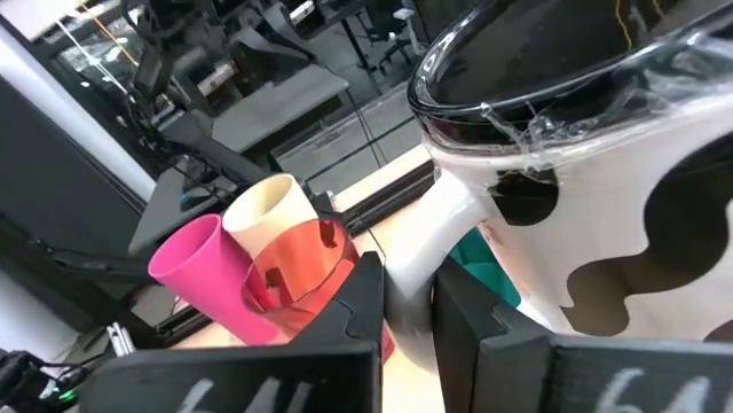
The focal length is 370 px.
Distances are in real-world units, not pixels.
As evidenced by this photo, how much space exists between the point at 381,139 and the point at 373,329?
299.7 centimetres

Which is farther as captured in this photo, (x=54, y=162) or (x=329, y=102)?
(x=54, y=162)

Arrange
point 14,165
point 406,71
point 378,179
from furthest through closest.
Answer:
point 406,71 > point 14,165 > point 378,179

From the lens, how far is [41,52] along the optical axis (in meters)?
2.769

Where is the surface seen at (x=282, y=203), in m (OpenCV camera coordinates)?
(-0.076, -0.002, 0.310)

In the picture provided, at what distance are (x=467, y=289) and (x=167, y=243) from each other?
1.156ft

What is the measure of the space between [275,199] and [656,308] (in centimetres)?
30.7

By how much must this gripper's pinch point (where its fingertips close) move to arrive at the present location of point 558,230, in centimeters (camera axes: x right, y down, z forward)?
(3.6, -1.3, -1.6)

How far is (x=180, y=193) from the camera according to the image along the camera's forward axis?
1.199m

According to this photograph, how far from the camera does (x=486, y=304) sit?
0.240ft

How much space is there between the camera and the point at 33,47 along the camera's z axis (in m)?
2.745

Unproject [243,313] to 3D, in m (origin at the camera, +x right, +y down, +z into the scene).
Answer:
(-0.125, 0.103, 0.356)

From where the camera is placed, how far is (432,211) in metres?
0.098

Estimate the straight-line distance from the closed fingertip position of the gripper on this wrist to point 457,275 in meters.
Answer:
0.023

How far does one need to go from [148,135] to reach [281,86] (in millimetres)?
750

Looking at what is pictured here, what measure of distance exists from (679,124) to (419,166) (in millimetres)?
698

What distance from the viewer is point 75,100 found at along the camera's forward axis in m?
2.950

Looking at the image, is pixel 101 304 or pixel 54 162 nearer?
pixel 101 304

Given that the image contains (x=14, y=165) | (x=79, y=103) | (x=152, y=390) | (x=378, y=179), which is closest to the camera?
(x=152, y=390)

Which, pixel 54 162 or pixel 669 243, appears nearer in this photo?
pixel 669 243

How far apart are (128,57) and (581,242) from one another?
3682 mm

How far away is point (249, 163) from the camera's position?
2.192 ft

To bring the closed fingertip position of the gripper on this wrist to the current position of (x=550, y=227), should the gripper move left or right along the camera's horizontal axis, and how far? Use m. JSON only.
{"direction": "right", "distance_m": 0.035}

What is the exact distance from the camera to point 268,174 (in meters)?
0.661

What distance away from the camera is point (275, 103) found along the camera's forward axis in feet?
3.896

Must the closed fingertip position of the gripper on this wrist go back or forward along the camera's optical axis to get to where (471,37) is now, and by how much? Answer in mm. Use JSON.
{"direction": "forward", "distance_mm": 27}

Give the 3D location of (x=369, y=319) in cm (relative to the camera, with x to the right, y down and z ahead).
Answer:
(-0.1, 2.0, 6.7)
